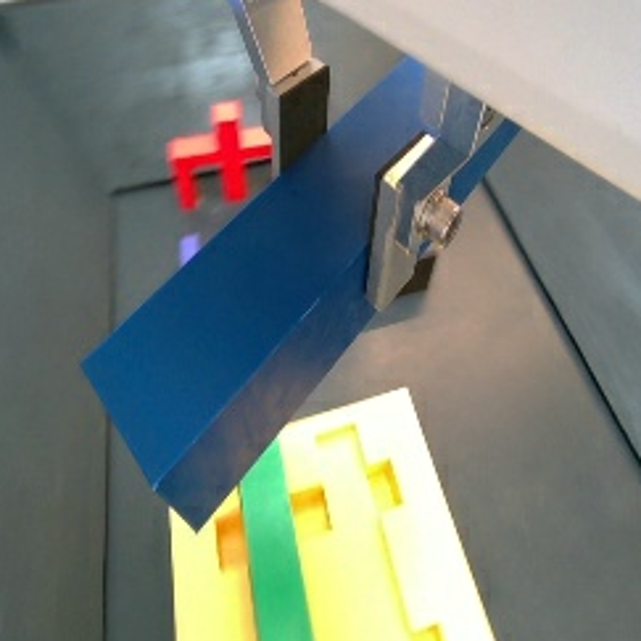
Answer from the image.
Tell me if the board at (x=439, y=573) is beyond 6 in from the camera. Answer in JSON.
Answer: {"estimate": true}
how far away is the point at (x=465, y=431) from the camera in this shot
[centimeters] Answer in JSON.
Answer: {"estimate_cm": 44.7}
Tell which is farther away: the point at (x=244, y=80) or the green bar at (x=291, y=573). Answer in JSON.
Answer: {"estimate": "point at (x=244, y=80)"}
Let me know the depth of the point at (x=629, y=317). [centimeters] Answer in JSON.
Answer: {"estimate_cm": 48.2}
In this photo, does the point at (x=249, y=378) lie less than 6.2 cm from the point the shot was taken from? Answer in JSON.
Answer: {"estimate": false}
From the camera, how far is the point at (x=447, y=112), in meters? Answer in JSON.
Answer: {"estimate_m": 0.116}
